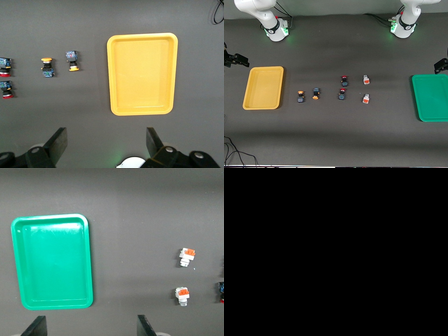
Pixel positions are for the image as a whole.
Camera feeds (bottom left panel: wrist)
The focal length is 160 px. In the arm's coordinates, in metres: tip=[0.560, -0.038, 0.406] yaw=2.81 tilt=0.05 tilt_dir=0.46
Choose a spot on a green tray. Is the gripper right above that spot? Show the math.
Green tray: pixel (53, 261)
Where the gripper would land: (103, 269)
Error right in the image ≈ -0.184 m
Error up in the image ≈ 0.034 m
Image right, in the arm's axes = (cos(yaw), sin(yaw)) = (cos(2.81), sin(2.81)) = (-0.946, 0.326)
Image up, in the arm's axes = (-sin(yaw), cos(yaw)) = (-0.326, -0.946)
Move = error right × image right + error up × image up = -0.184 × (-0.946, 0.326) + 0.034 × (-0.326, -0.946) = (0.163, -0.092) m
New position = tip + move = (0.560, -0.038) + (0.163, -0.092) = (0.723, -0.130) m
Length of the move = √(0.163² + (-0.092)²) = 0.187 m
Lined up (within 0.02 m)? 0.187 ≥ 0.02, so no
